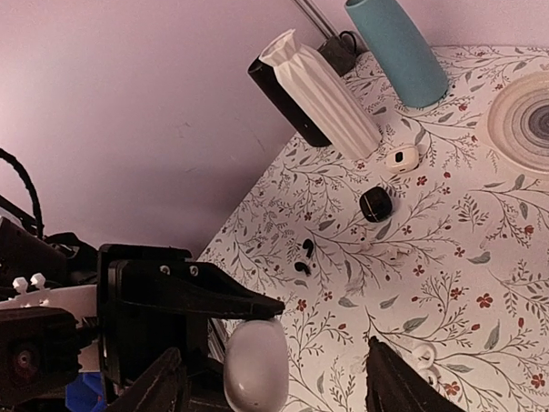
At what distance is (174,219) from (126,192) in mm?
138

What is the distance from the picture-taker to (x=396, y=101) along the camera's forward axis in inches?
21.23

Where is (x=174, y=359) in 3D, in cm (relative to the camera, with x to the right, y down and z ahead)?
(-3.1, 4.8, 8.6)

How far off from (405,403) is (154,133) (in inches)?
27.85

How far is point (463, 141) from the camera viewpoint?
1.268 feet

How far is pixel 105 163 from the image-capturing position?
0.63 meters

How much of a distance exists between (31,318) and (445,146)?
487 mm

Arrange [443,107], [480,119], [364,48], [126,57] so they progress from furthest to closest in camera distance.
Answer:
1. [364,48]
2. [126,57]
3. [443,107]
4. [480,119]

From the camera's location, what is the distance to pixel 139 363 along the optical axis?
0.460 ft

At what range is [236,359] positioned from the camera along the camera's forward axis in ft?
0.33

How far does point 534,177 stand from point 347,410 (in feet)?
1.14

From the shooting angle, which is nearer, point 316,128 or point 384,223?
point 384,223

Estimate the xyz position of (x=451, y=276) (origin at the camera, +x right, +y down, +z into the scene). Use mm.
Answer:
(199, 80, 306)

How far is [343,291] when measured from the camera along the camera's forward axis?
0.40m

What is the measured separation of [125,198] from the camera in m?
0.68

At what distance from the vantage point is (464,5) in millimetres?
398

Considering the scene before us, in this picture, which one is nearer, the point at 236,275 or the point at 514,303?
the point at 514,303

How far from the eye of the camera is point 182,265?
0.542 ft

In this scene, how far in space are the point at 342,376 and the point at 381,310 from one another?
0.09m

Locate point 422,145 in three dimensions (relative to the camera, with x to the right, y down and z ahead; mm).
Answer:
(230, -94, 440)

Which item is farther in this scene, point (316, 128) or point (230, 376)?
point (316, 128)

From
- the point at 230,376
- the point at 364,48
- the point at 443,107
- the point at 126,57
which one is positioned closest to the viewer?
the point at 230,376

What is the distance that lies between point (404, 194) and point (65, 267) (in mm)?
413
